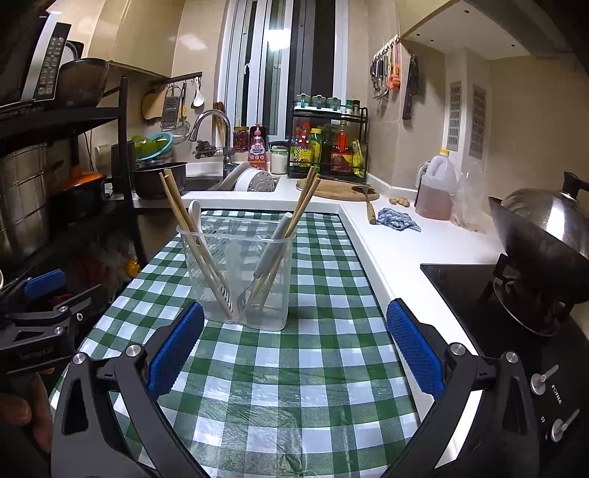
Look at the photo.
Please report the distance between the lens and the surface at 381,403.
8.0 in.
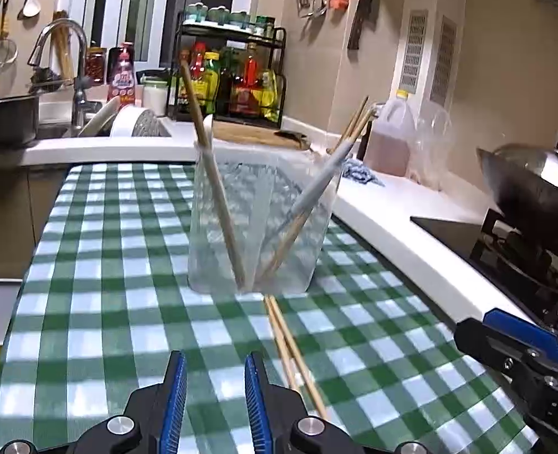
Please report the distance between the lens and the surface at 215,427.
8.2 in.
